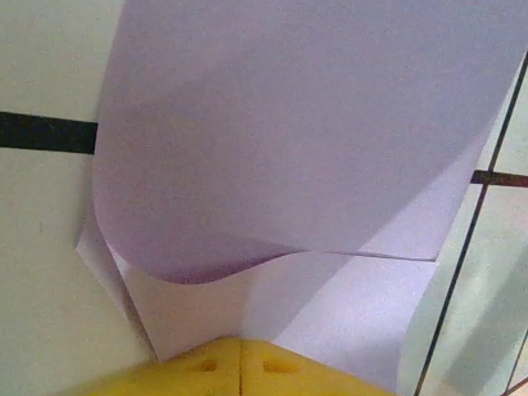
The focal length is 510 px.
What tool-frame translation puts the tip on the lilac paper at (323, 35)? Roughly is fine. Travel 1 in right, 2 in up and 1 in forward.
